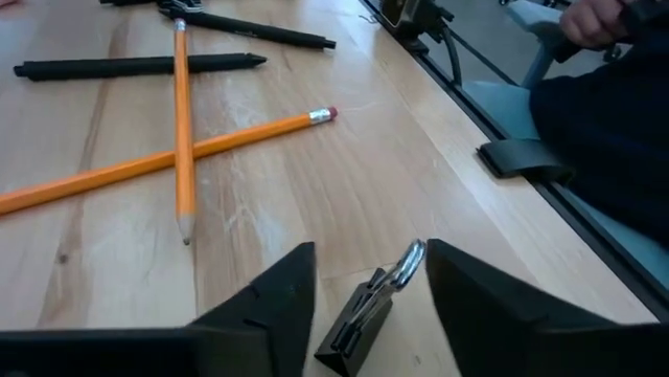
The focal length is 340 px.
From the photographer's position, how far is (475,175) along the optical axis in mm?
194

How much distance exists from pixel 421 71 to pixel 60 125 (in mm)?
244

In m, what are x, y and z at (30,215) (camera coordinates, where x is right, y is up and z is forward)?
(-0.122, -0.009, 0.134)

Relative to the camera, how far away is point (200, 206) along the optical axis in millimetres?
149

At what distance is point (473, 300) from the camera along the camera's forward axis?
7.6cm

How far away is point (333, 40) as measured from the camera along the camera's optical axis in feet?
0.96

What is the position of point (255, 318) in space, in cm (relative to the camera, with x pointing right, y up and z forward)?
(-1.5, -2.3, 6.0)

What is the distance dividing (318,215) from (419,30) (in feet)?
0.77

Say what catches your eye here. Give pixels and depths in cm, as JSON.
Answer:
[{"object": "black binder clip", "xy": [368, 313], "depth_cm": 11.5}]

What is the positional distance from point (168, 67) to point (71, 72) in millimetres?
52

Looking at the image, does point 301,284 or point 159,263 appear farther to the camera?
point 159,263

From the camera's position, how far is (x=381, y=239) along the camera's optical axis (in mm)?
152

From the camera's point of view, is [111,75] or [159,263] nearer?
[159,263]

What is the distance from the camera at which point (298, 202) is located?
160 millimetres

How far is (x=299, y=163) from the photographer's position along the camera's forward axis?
178 millimetres

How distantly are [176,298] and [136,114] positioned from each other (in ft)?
0.38

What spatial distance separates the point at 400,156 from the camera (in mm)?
195

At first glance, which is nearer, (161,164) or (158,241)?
(158,241)
